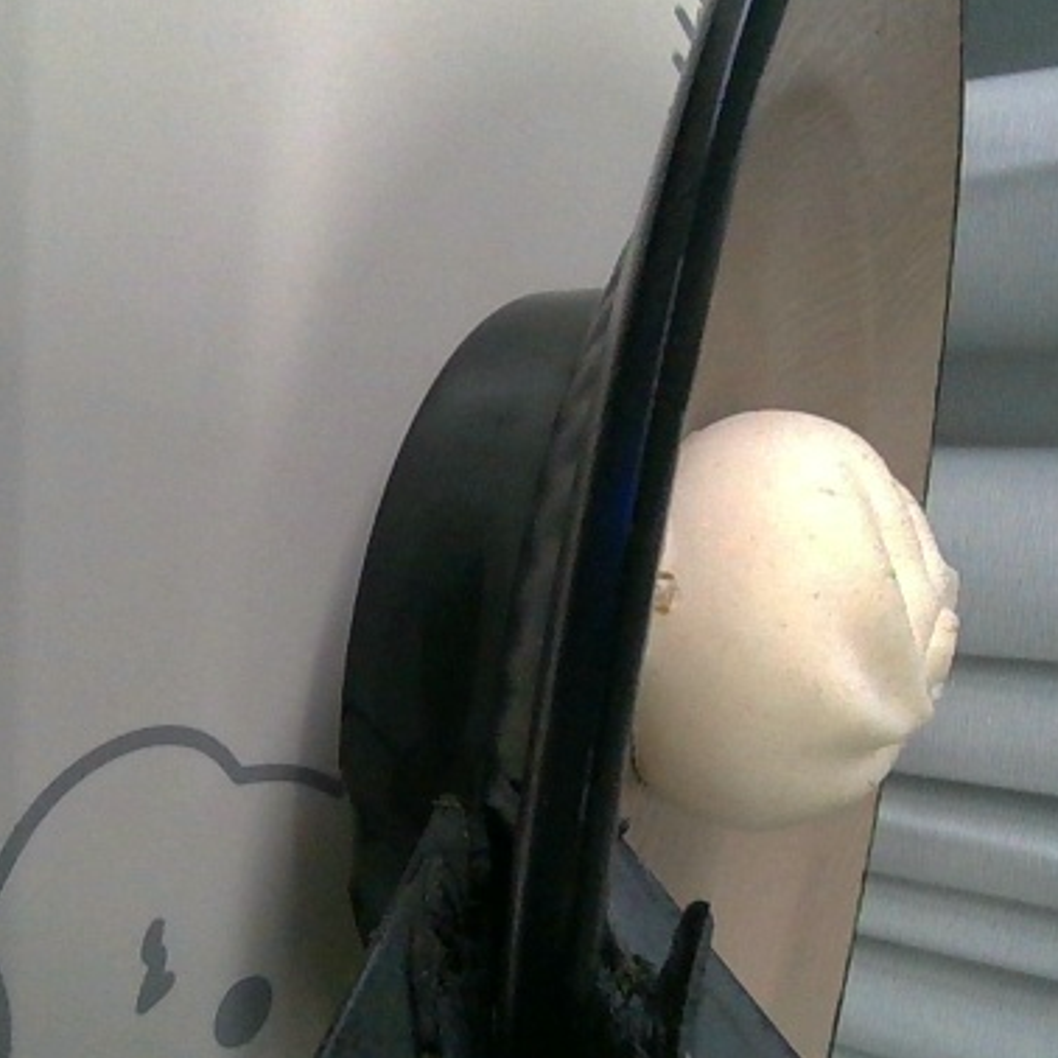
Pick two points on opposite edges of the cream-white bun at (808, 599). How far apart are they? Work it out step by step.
Physical span ~ 5.0 cm
Endpoints: (770, 828), (837, 428)
Span in the image = sqrt((837 - 770)**2 + (828 - 428)**2) = 406 px
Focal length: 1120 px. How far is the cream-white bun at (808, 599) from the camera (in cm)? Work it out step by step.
Distance = focal length * physical span / span in the image = 1120 * 5.0 / 406 = 13.8 cm
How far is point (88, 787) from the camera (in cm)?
11.4
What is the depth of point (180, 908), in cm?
12.5
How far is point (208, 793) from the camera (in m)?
0.13
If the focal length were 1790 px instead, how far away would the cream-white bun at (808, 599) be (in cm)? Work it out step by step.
Distance = focal length * physical span / span in the image = 1790 * 5.0 / 406 = 22.0 cm
